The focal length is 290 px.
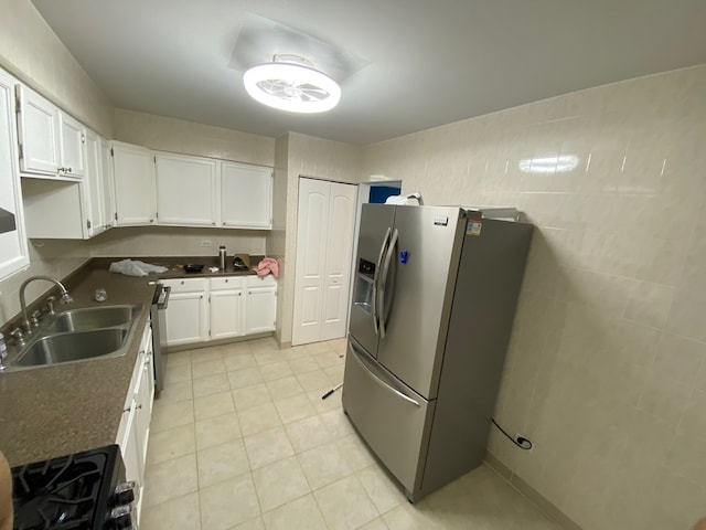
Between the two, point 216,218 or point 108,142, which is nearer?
point 108,142

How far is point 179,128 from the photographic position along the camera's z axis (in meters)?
2.93

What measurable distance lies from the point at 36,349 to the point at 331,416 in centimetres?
189

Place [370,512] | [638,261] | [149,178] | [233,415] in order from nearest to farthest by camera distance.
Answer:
1. [638,261]
2. [370,512]
3. [233,415]
4. [149,178]

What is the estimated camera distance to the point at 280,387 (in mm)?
2713

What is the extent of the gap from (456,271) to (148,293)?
2311 millimetres

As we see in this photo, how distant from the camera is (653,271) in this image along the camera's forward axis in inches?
53.3

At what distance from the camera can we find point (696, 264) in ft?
4.09

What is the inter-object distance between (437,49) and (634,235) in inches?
50.7

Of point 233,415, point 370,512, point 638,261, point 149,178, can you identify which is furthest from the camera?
point 149,178

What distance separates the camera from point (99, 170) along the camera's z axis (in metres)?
2.11

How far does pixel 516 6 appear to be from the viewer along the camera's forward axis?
1.00 m

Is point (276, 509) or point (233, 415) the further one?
point (233, 415)

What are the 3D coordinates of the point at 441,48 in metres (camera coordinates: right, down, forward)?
(0.39, -0.96, 1.29)

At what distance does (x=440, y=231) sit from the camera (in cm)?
152

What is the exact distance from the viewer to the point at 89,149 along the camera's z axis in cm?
191

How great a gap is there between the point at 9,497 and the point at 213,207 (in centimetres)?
301

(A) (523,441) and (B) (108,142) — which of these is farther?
(B) (108,142)

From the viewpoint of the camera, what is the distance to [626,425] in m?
1.44

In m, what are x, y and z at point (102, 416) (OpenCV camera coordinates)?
(-0.89, 0.54, 1.03)

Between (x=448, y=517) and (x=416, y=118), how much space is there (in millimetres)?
2656

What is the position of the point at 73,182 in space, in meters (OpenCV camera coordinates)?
(-1.68, -0.49, 1.75)

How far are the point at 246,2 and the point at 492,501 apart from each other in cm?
286
